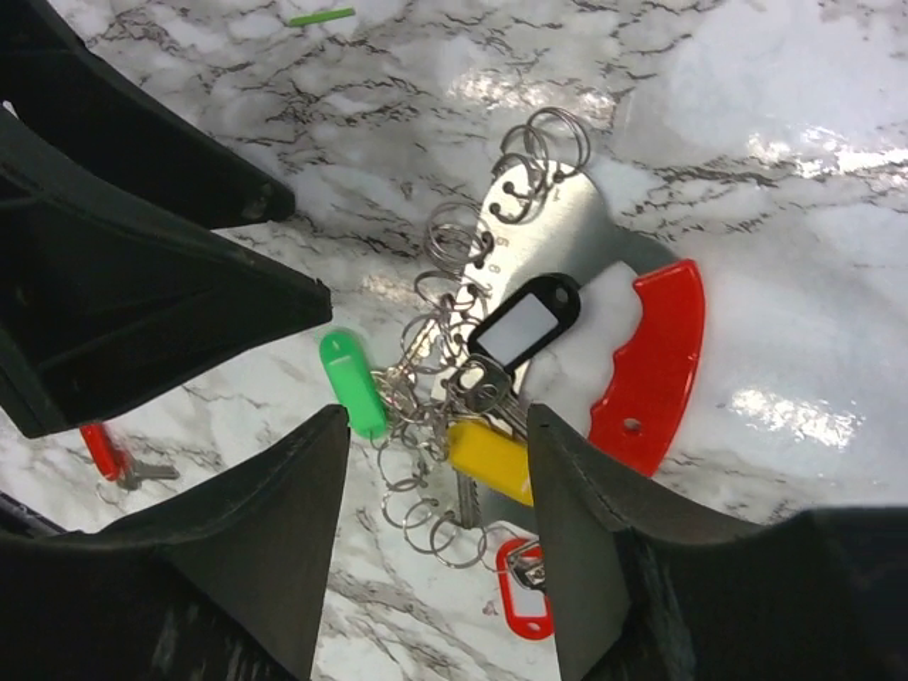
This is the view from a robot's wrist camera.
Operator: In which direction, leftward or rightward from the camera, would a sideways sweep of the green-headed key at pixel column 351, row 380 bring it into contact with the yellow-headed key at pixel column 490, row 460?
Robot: rightward
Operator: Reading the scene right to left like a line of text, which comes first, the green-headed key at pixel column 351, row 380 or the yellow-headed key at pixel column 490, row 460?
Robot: the yellow-headed key
